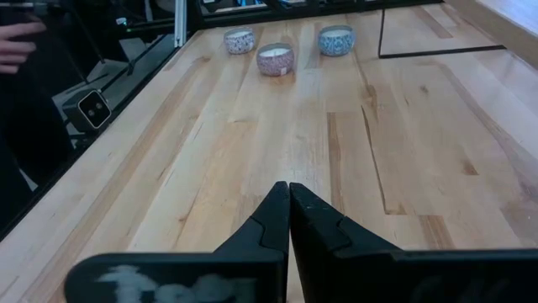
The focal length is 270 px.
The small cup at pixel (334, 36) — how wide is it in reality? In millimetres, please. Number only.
62
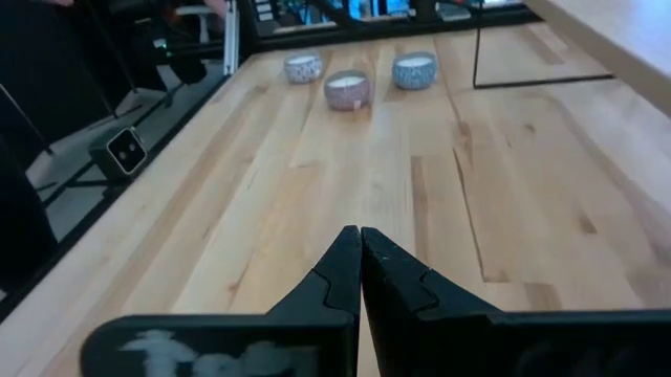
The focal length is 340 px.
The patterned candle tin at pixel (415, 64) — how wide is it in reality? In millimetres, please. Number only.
59
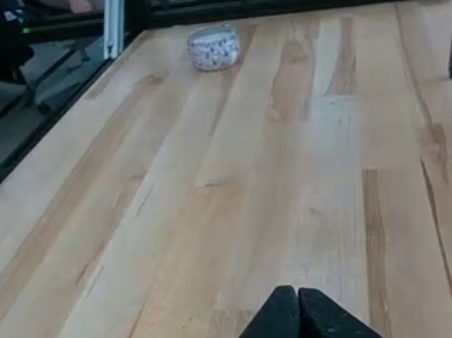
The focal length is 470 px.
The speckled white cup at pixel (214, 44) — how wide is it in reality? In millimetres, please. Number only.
60
